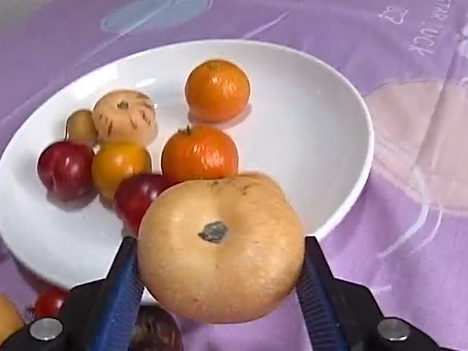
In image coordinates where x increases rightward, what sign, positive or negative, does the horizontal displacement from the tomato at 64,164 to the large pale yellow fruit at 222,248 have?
positive
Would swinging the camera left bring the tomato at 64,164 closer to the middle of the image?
yes
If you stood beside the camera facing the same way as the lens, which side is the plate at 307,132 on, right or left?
right
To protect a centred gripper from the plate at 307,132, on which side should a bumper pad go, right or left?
right
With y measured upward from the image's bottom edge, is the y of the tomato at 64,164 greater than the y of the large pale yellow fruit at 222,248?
yes
